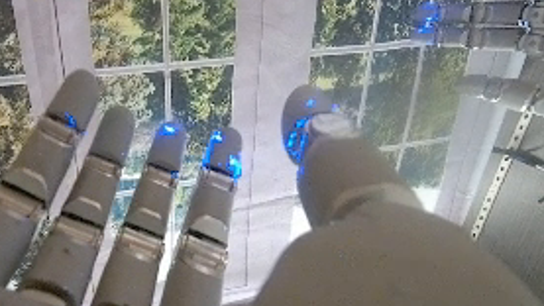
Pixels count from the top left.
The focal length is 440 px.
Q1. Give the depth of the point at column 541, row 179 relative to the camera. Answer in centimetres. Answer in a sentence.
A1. The distance between the lens and the point at column 541, row 179 is 205.5 cm.

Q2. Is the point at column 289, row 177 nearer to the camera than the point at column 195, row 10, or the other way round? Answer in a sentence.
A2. Weighing the point at column 195, row 10 against the point at column 289, row 177 for camera distance, the nearer is the point at column 195, row 10.

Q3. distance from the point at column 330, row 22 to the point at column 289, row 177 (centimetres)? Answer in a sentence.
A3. Measured point to point, the point at column 330, row 22 and the point at column 289, row 177 are 26.6 cm apart.

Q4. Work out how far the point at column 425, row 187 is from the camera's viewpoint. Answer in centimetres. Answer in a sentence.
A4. The distance between the lens and the point at column 425, row 187 is 108.3 cm.

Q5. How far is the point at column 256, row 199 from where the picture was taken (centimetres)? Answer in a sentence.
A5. The point at column 256, row 199 appears at a camera distance of 87.0 cm.

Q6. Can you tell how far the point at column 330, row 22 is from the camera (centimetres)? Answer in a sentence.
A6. The camera is separated from the point at column 330, row 22 by 82.5 cm.

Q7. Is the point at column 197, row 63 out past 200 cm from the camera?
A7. Nope

